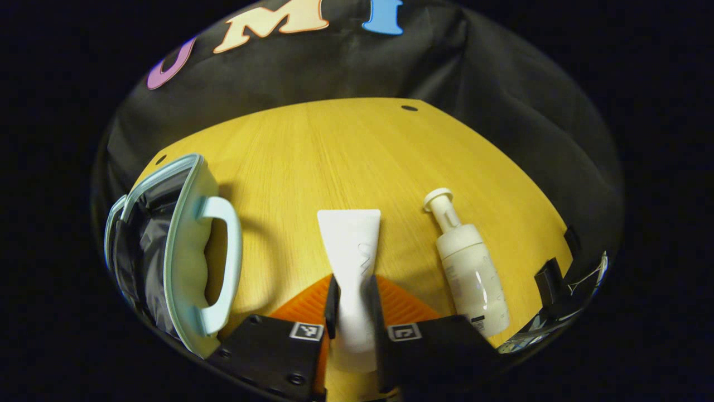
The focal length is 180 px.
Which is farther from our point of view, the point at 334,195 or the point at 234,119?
the point at 234,119

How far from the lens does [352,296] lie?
11.6 centimetres

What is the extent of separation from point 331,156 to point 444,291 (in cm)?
25.8

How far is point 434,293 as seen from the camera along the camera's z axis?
13.5cm

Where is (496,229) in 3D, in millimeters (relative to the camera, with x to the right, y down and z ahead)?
(186, 38, 182)

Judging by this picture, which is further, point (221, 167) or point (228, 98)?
point (228, 98)

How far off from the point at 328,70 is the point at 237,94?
12.41 inches

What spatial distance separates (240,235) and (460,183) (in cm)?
28.3

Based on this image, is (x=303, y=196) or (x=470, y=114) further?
(x=470, y=114)

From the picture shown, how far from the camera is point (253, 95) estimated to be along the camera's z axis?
0.41m

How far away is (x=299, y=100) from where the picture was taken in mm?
497

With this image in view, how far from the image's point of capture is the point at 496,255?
157 mm

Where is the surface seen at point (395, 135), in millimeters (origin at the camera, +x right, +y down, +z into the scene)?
(79, -156, 329)

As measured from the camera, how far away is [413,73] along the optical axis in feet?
1.61

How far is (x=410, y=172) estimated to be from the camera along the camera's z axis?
24.8 cm

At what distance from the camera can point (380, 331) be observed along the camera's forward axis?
0.07 m

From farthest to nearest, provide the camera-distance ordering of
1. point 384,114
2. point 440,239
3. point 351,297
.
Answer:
1. point 384,114
2. point 440,239
3. point 351,297

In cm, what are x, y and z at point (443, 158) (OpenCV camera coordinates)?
(15.5, -9.2, 28.1)

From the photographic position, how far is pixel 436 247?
16.9cm

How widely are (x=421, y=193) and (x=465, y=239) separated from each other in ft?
0.33

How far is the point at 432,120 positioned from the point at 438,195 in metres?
0.36

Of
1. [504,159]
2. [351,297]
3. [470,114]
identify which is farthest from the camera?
[470,114]

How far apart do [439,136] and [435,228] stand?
274mm
